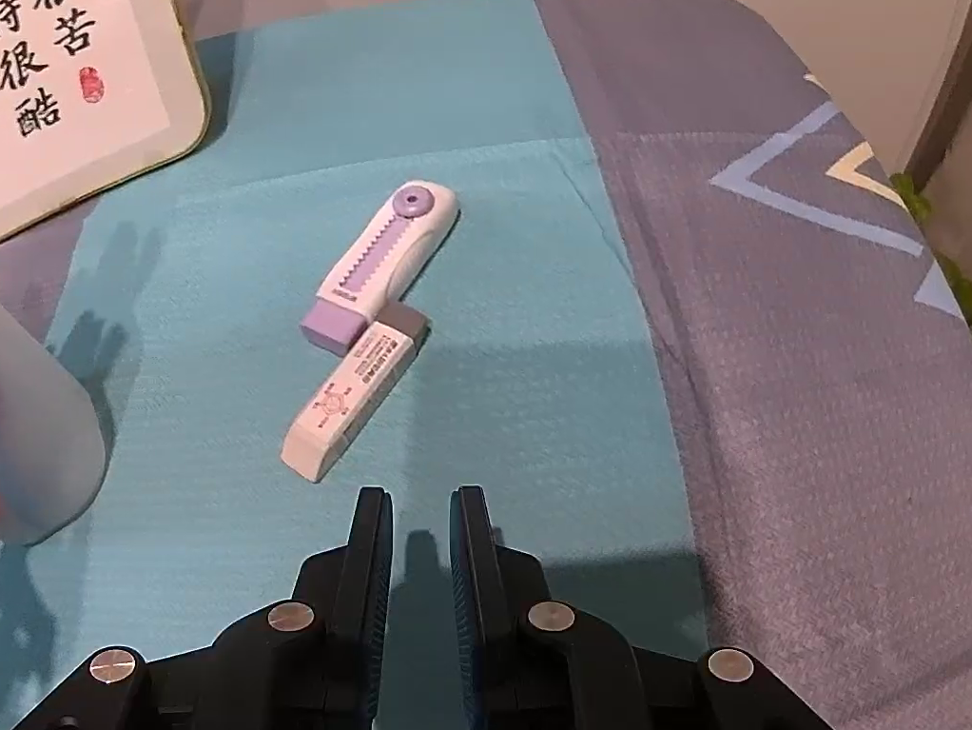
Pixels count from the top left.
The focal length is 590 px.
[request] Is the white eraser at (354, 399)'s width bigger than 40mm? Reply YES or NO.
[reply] NO
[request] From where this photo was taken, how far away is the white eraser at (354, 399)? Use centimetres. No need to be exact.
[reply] 18cm
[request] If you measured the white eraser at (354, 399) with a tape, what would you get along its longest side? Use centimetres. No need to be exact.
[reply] 7cm
